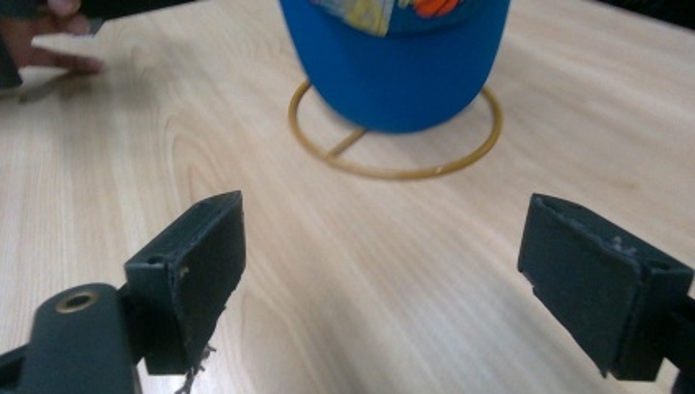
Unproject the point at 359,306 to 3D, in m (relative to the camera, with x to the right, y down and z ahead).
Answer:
(0.006, 0.051, 0.167)

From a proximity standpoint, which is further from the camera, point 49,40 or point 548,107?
point 49,40

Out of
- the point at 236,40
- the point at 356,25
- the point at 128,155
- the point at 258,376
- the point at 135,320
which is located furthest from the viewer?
the point at 236,40

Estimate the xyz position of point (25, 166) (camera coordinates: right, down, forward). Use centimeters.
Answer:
(-22.0, -2.1, 24.3)

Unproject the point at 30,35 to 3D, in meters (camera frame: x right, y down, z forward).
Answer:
(-0.259, -0.132, 0.291)

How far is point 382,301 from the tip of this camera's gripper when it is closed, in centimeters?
7.1

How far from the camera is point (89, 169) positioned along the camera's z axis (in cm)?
23.8

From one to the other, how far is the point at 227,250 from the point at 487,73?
0.778ft

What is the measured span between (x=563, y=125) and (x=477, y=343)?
7.27 inches

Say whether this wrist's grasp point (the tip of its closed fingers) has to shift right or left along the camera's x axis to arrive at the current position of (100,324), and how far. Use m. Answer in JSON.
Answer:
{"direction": "left", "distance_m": 0.047}

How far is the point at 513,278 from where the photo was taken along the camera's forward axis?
0.573 feet

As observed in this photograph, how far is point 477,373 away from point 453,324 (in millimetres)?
22

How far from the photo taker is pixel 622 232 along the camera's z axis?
7.3cm

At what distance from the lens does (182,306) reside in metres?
0.066

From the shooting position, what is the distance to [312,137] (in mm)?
254

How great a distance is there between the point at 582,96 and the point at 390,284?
235mm

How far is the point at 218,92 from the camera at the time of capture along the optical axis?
302 mm

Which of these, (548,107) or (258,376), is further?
(548,107)

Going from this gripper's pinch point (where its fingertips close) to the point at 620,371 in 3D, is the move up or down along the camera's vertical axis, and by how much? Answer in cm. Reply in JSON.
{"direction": "down", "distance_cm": 2.7}

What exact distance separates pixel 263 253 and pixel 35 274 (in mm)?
117

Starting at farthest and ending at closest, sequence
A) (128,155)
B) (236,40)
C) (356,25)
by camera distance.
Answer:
(236,40) → (128,155) → (356,25)

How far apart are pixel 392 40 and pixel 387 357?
0.573ft

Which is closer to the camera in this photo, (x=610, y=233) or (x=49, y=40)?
(x=610, y=233)

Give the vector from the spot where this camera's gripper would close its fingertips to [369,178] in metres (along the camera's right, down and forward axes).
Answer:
(0.006, -0.018, 0.113)

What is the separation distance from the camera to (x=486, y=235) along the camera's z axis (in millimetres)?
193

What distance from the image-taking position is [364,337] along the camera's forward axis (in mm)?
157

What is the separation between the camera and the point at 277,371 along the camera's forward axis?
5.83 inches
